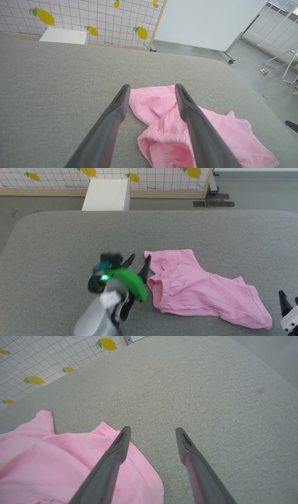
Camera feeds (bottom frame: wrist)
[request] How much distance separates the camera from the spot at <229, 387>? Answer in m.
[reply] 0.189 m
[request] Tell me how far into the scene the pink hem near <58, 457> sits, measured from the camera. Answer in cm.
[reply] 16.3 cm
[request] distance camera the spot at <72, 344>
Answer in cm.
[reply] 67.6 cm
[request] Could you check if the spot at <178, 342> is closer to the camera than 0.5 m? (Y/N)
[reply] Y
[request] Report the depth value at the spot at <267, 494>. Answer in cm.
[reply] 11.8 cm
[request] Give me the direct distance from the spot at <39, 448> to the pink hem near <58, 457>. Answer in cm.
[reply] 3.5 cm
